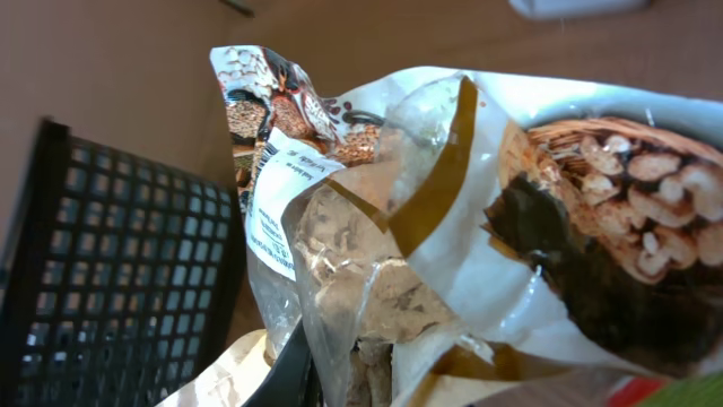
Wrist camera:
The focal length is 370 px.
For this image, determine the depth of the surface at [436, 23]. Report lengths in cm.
36.4 cm
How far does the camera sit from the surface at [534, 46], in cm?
28.0 cm
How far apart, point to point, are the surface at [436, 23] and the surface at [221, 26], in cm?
73.8 cm
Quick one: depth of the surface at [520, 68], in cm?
28.5 cm
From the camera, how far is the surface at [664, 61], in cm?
21.5 cm
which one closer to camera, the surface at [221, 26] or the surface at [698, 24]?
the surface at [698, 24]
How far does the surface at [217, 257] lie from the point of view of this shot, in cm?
55.2 cm
